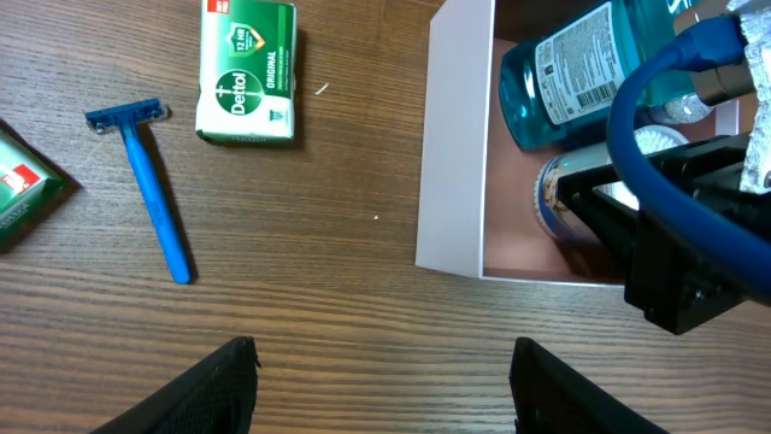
**If I poke the left side of the blue razor at pixel (122, 116), as seen in the image, does it move closer to the teal bottle at pixel (566, 70)?**
yes

**To bring the teal bottle at pixel (566, 70) horizontally closer to the blue razor at pixel (122, 116), is moving it rightward in the image the wrong way?**
yes

